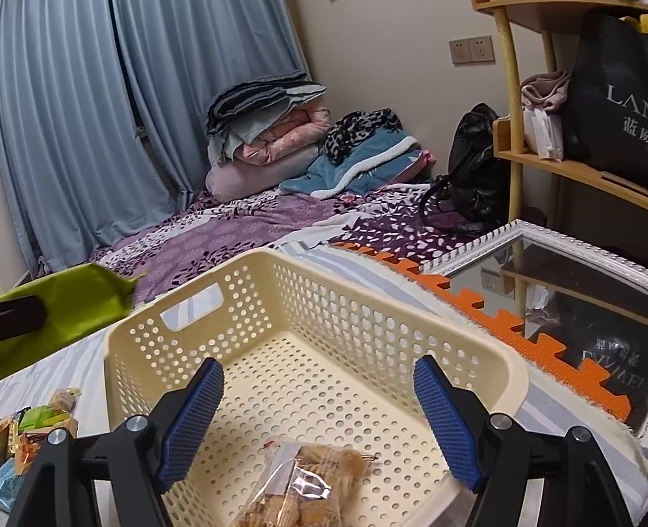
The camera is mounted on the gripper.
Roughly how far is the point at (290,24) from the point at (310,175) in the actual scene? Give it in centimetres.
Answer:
97.0 cm
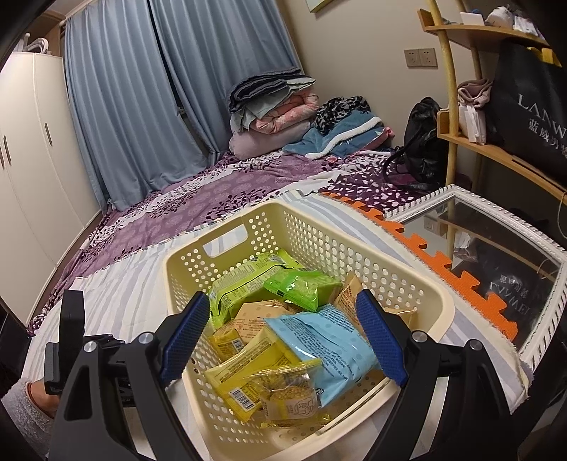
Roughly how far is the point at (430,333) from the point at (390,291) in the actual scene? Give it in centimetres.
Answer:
7.6 cm
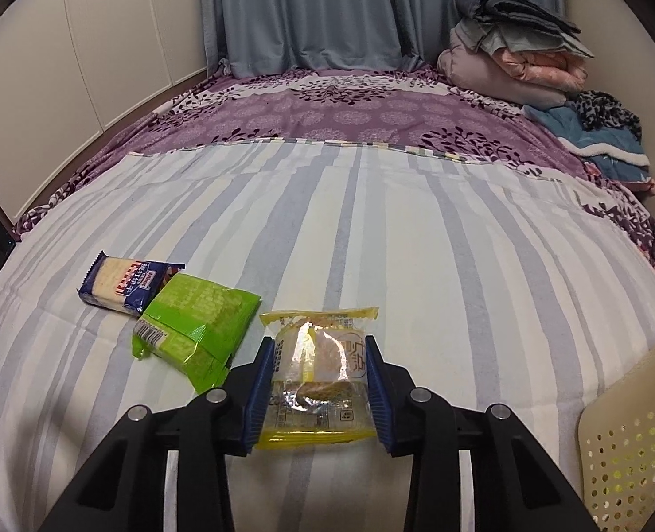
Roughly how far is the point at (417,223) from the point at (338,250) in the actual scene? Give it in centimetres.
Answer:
7.9 cm
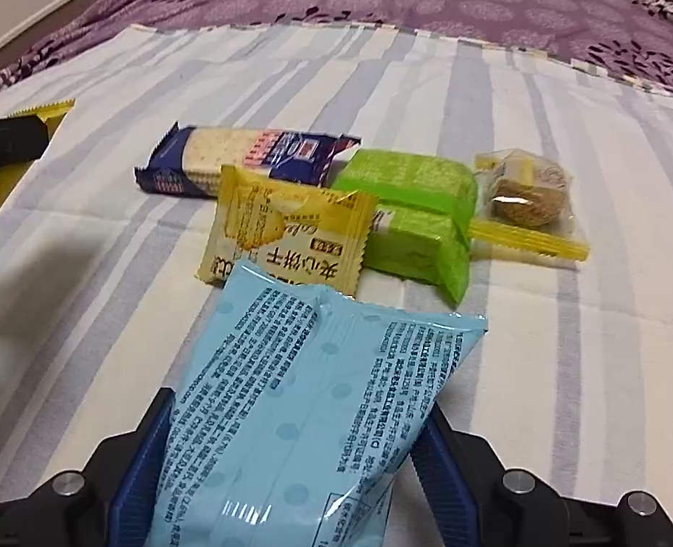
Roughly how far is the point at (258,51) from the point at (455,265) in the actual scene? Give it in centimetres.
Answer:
46.2 cm
